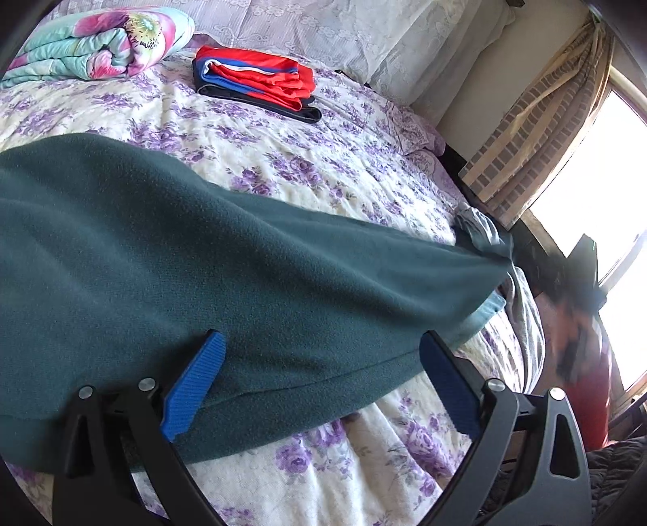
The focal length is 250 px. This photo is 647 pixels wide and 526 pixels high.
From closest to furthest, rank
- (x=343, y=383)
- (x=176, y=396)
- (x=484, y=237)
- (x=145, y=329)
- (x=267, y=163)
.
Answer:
(x=176, y=396)
(x=145, y=329)
(x=343, y=383)
(x=267, y=163)
(x=484, y=237)

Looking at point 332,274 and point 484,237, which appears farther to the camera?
point 484,237

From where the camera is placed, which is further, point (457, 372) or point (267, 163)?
point (267, 163)

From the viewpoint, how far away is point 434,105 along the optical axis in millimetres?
820

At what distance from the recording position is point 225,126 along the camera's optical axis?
249mm

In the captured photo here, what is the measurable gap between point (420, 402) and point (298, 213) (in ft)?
0.530

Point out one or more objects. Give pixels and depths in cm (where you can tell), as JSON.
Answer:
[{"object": "rolled floral quilt", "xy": [96, 44]}, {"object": "bed", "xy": [323, 170], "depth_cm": 28.7}]

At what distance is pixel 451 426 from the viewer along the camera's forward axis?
0.131 meters

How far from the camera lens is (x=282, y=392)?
100 millimetres

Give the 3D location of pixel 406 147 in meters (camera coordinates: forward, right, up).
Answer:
(0.772, 0.301, 0.416)

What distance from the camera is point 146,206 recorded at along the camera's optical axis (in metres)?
0.098

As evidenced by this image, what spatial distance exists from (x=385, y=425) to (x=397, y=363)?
0.046m

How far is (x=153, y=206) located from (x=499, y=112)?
46.48 inches

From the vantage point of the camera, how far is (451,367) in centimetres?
7.7

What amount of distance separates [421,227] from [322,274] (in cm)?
28.8

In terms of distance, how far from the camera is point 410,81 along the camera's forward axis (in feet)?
2.257

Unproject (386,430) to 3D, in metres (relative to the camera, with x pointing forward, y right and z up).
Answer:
(0.107, 0.035, -0.087)

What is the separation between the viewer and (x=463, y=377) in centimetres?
7.0
